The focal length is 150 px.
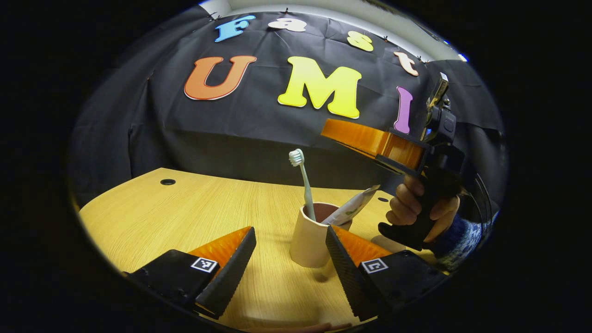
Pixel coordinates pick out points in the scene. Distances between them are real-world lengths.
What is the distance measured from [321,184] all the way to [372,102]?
1.625ft

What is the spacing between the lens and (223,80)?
44.2cm

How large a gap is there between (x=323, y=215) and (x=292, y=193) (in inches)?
11.18

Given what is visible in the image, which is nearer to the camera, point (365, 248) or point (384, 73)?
point (365, 248)

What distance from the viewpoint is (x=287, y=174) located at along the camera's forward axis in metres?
0.567

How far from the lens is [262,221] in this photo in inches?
11.18

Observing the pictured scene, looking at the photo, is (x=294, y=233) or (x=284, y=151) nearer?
(x=294, y=233)

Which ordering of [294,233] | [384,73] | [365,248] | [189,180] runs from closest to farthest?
[365,248] → [294,233] → [189,180] → [384,73]

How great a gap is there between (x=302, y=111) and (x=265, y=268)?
0.544 meters

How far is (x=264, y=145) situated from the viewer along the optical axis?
1.696 feet

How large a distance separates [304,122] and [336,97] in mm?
187

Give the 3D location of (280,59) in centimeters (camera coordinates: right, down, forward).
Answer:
(-5.7, -54.2, 46.3)

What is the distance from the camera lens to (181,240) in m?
0.155

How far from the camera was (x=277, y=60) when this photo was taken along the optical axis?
464 mm

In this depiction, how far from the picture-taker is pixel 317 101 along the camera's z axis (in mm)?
512

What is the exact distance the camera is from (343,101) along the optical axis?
0.525 m

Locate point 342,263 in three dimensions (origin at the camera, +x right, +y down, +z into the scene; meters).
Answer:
(0.035, 0.077, 0.083)

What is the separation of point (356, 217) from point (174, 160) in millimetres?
695

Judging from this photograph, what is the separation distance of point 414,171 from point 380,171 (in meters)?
0.636

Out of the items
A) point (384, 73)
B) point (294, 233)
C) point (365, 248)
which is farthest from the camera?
point (384, 73)

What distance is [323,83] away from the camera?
501 mm

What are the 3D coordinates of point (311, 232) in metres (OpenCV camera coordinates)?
(0.020, 0.082, 0.158)
